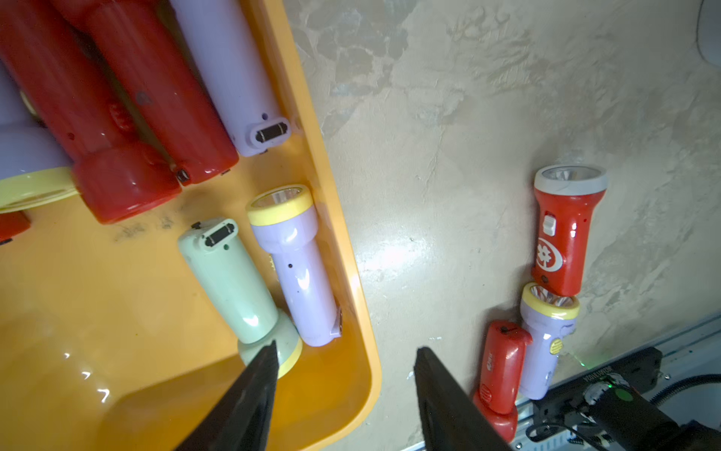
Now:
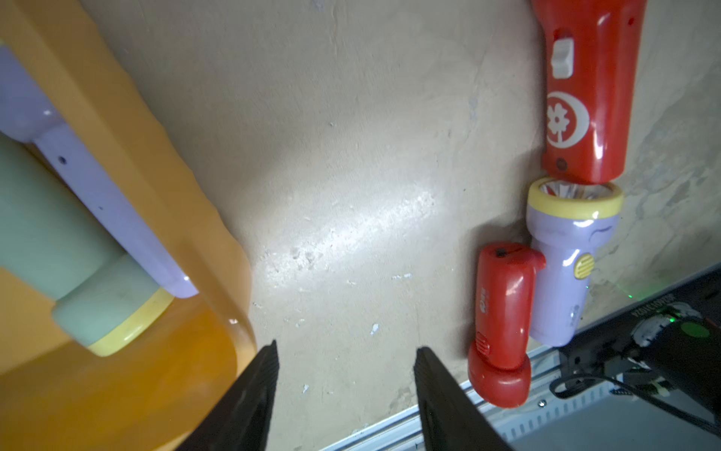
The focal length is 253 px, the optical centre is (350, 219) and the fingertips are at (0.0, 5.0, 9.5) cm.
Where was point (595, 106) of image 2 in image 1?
[566, 255]
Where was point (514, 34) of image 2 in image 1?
[522, 201]
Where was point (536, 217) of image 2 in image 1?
[527, 309]
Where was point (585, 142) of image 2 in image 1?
[559, 272]
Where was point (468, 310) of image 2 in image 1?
[475, 366]
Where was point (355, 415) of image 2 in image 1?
[382, 444]
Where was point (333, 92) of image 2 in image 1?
[417, 222]
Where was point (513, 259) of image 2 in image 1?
[512, 336]
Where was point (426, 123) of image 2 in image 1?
[466, 243]
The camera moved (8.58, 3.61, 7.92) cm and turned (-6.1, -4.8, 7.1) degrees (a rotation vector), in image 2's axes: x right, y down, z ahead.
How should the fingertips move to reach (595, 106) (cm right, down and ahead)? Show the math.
Same point in image 1: (566, 255)
Lens distortion: small, but non-square pixels can throw off triangulation
Depth: about 13.5 cm
Right of the camera: about 13.2 cm
Down from the camera: about -5.7 cm
Offset = (right, down, depth) - fingertips = (13.2, -5.7, 13.5) - (0.0, 5.0, 9.5) = (13.2, -10.7, 4.0) cm
Is that point where the fingertips would close? no
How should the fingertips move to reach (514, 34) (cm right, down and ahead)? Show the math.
Same point in image 1: (522, 201)
Lens distortion: small, but non-square pixels can throw off triangulation
Depth: about 14.3 cm
Right of the camera: about 9.3 cm
Down from the camera: about -9.8 cm
Offset = (right, down, depth) - fingertips = (9.3, -9.8, 14.3) - (0.0, 5.0, 9.5) = (9.3, -14.8, 4.8) cm
Is that point where the fingertips would close? no
